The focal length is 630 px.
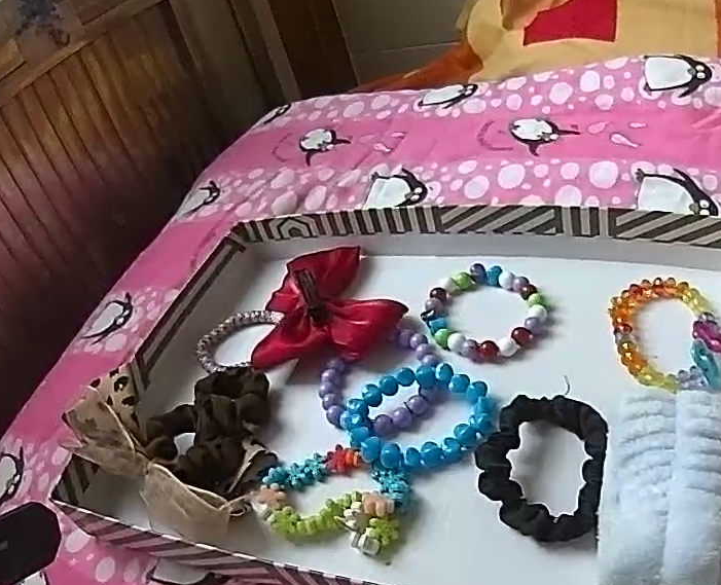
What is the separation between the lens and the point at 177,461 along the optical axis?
0.956 ft

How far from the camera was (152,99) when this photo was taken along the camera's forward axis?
0.684 meters

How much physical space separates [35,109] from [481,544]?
0.572 meters

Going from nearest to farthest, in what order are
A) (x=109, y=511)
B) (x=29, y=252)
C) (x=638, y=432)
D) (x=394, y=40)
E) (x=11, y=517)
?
(x=11, y=517)
(x=638, y=432)
(x=109, y=511)
(x=29, y=252)
(x=394, y=40)

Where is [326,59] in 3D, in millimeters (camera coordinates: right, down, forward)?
(-60, -338, 872)

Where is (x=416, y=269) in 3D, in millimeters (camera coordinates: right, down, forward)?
(33, -14, 386)

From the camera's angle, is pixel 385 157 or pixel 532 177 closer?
pixel 532 177

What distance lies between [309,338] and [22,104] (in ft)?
1.409

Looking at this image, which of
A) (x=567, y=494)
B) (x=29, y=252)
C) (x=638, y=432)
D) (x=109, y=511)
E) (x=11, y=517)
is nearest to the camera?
(x=11, y=517)

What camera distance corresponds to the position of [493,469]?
241mm

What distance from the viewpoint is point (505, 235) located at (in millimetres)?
363

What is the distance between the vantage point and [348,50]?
899 mm

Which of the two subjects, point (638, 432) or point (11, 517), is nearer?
point (11, 517)

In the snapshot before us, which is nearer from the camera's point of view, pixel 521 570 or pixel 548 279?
pixel 521 570

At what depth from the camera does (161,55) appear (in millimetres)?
682

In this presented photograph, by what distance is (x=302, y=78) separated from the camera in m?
0.849

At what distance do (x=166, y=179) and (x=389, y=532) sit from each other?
584 mm

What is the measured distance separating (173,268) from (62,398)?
0.418 ft

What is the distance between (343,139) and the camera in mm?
545

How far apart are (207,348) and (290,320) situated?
0.222 feet

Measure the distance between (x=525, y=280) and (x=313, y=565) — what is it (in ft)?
0.614

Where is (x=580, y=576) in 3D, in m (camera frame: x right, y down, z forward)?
(0.082, 0.105, 0.210)

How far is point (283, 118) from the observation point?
61.3cm
